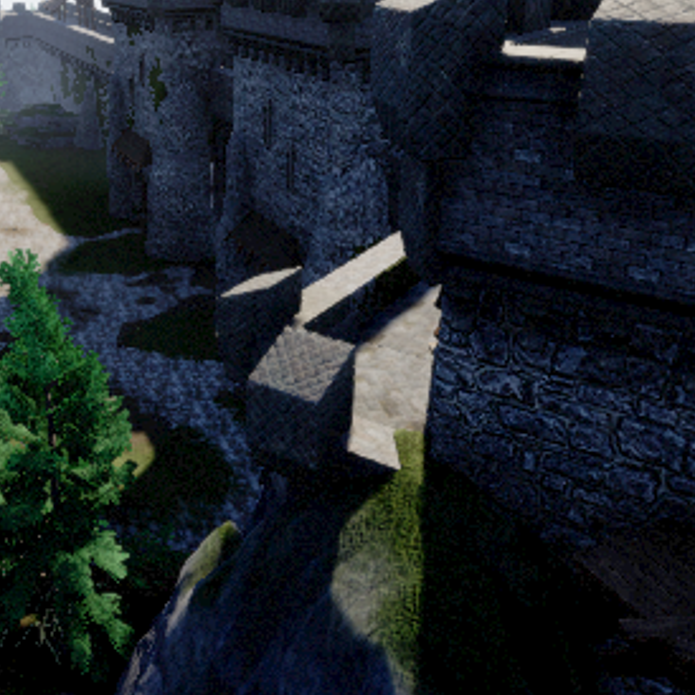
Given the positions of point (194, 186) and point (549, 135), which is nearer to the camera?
point (549, 135)

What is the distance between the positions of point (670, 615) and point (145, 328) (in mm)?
32460

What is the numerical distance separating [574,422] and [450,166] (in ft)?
12.8

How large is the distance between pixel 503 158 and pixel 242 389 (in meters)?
25.4

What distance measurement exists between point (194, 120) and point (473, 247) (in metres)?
37.5

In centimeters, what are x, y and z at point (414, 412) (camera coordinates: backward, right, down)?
(-1564, 119, 112)

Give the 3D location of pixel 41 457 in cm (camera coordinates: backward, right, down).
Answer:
(-1711, -656, 229)

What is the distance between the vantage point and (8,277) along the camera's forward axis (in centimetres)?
1649

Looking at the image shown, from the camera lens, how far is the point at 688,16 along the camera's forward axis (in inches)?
321

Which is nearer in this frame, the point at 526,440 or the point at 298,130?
the point at 526,440

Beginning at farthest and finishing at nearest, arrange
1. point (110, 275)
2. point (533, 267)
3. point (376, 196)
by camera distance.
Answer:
point (110, 275) → point (376, 196) → point (533, 267)

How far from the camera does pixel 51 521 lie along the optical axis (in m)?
18.6

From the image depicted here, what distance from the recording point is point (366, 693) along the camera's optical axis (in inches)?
438

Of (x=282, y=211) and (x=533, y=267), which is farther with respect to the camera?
(x=282, y=211)

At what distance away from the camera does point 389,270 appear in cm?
1937

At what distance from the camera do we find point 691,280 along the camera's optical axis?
9.61m

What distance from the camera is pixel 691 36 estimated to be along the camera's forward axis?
8.11 m

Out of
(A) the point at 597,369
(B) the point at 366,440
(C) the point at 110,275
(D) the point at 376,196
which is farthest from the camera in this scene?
(C) the point at 110,275

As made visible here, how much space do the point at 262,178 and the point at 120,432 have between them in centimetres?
1895

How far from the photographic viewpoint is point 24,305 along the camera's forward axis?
16686mm

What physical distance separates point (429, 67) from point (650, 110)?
2520mm

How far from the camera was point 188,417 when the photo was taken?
106 feet

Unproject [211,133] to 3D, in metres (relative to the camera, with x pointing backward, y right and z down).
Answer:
(-46.46, -8.11, -12.83)
